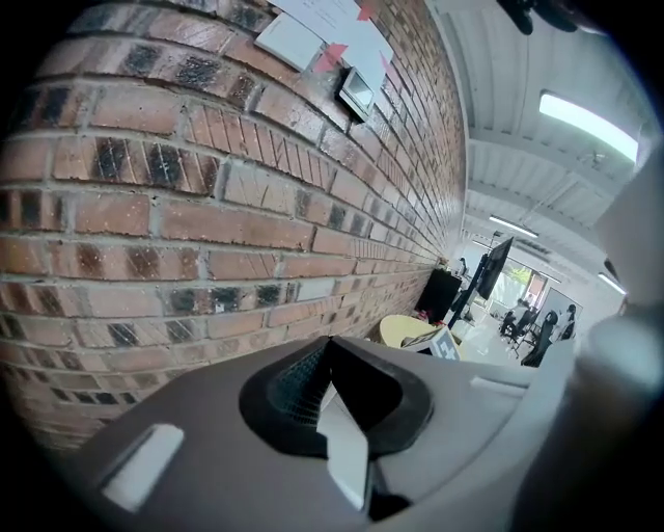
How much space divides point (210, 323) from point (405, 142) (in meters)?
0.670

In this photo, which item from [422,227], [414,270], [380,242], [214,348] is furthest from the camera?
[414,270]

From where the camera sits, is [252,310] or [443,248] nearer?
[252,310]

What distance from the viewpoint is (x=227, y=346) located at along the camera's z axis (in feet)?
0.850

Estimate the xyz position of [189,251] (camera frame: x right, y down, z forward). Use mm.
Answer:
(-191, -16, 166)

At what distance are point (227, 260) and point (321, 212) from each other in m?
0.185

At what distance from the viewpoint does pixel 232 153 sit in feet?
0.508

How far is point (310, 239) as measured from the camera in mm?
305

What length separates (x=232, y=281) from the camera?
227mm

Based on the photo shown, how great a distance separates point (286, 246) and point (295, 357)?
0.728 ft

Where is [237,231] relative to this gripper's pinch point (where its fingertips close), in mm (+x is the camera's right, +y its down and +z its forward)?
(-146, -101, 93)

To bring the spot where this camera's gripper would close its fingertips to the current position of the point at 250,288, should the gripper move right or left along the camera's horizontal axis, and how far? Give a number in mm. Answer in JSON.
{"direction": "left", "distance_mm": 152}

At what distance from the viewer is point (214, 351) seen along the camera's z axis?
9.44 inches

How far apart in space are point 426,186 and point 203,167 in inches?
32.59

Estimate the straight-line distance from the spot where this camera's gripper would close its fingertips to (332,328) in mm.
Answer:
456

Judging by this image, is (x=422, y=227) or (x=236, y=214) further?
(x=422, y=227)

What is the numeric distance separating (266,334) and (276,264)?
0.171 m

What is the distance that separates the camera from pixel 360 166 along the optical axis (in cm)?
31.3

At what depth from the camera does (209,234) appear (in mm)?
177

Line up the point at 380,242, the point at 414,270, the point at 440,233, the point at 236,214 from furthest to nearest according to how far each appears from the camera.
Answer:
the point at 440,233, the point at 414,270, the point at 380,242, the point at 236,214

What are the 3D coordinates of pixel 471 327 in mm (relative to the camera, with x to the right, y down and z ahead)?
(2381, 1093, 2064)

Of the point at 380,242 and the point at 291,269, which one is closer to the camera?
the point at 291,269

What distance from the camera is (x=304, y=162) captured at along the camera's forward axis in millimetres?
227

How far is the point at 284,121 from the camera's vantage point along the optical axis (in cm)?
17.5

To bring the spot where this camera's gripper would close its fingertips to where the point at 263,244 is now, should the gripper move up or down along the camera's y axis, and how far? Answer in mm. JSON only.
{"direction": "up", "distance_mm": 85}

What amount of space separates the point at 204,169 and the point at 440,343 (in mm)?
376

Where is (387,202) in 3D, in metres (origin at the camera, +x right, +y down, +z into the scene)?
(0.166, -0.190, 0.444)
